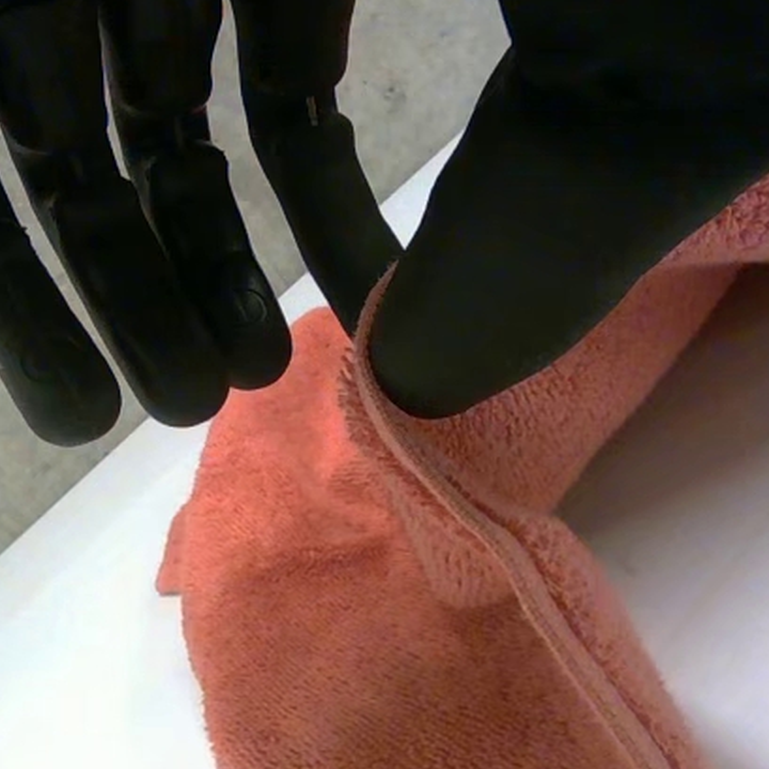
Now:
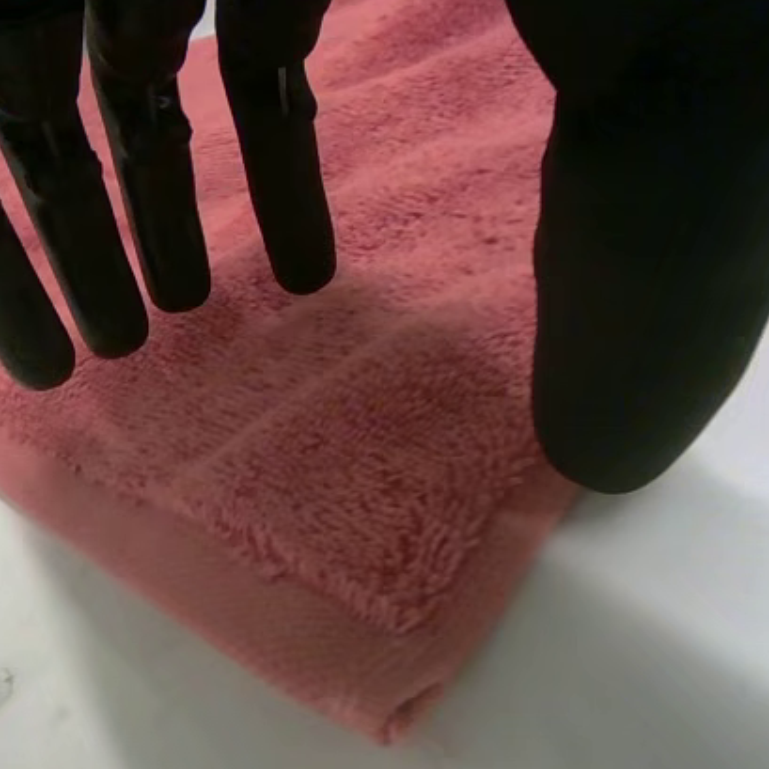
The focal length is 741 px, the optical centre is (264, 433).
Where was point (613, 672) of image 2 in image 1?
out of view
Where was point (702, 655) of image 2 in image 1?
out of view
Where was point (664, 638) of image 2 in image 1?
out of view
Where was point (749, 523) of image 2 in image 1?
out of view
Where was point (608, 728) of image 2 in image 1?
out of view
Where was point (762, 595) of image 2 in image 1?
out of view
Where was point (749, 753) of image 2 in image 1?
out of view
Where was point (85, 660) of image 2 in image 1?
out of view
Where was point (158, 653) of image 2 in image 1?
out of view
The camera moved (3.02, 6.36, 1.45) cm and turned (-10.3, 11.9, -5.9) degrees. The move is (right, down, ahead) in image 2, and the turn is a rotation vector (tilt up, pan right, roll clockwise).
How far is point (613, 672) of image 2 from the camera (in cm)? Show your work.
In image 1: out of view, so can't triangulate
Estimated depth ≈ 9.4 cm
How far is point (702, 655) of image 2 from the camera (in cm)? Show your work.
In image 1: out of view, so can't triangulate
Estimated depth ≈ 9.1 cm
